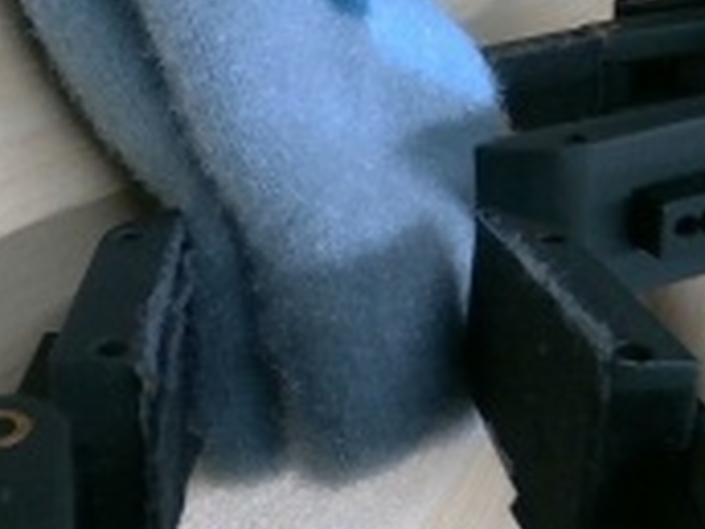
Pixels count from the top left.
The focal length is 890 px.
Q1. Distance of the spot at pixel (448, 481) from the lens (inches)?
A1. 5.8

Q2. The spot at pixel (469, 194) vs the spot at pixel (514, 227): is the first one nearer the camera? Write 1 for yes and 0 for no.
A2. 0

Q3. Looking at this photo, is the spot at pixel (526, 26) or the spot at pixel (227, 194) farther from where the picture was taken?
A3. spot at pixel (526, 26)

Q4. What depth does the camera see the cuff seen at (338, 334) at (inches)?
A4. 4.0

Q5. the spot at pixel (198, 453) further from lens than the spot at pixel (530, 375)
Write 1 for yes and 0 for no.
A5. 1

